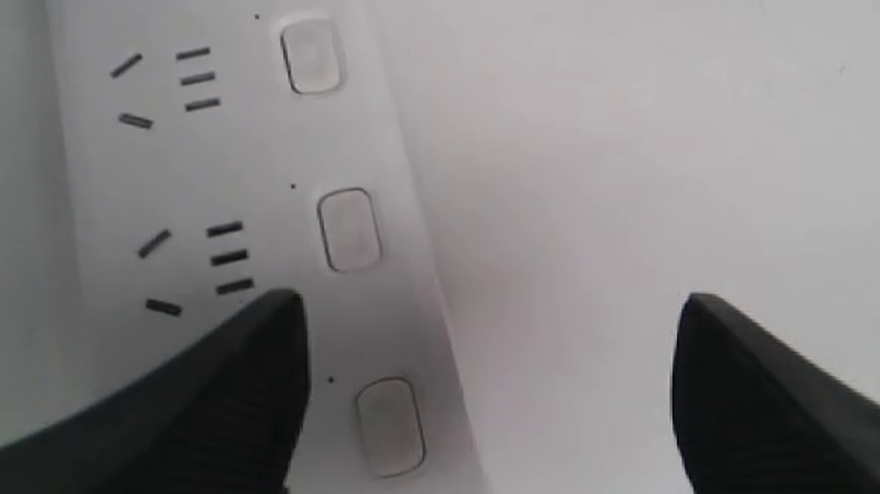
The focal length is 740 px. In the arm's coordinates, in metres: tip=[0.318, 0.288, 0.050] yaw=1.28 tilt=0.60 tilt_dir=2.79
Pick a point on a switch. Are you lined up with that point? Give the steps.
Switch: at (386, 426)
Going straight down, the gripper lands at: (473, 374)
Offset right in the picture ≈ -0.018 m
Offset up in the picture ≈ -0.009 m
Picture right, in the arm's axes = (cos(yaw), sin(yaw)) = (cos(1.28), sin(1.28)) = (0.287, 0.958)
Picture up, in the arm's axes = (-sin(yaw), cos(yaw)) = (-0.958, 0.287)
Move = offset right × picture right + offset up × picture up = -0.018 × (0.287, 0.958) + (-0.009) × (-0.958, 0.287) = (0.003, -0.020) m
Target = tip + move = (0.318, 0.288) + (0.003, -0.020) = (0.321, 0.268) m
Length of the move = √(0.003² + (-0.020)²) = 0.02022 m
Lined up (within 0.02 m)? 0.02022 ≥ 0.02, so no
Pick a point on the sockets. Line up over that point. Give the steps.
Sockets: at (188, 267)
Going straight down, the gripper lands at: (473, 374)
Offset right in the picture ≈ -0.061 m
Offset up in the picture ≈ 0.021 m
Picture right, in the arm's axes = (cos(yaw), sin(yaw)) = (cos(1.28), sin(1.28)) = (0.287, 0.958)
Picture up, in the arm's axes = (-sin(yaw), cos(yaw)) = (-0.958, 0.287)
Move = offset right × picture right + offset up × picture up = -0.061 × (0.287, 0.958) + 0.021 × (-0.958, 0.287) = (-0.038, -0.052) m
Target = tip + move = (0.318, 0.288) + (-0.038, -0.052) = (0.280, 0.236) m
Length of the move = √((-0.038)² + (-0.052)²) = 0.064 m
Already lined up (within 0.02 m)? 0.064 ≥ 0.02, so no
